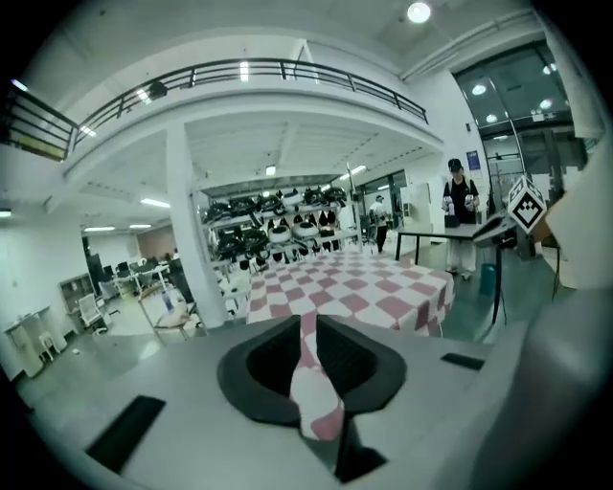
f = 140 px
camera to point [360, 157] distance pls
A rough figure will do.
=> Somewhere near 370 cm.
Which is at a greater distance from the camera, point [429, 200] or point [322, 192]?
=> Point [429, 200] is more distant.
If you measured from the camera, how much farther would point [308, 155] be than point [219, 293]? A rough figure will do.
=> The gap is 178 cm.
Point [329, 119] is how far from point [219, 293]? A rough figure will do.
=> Approximately 267 cm.
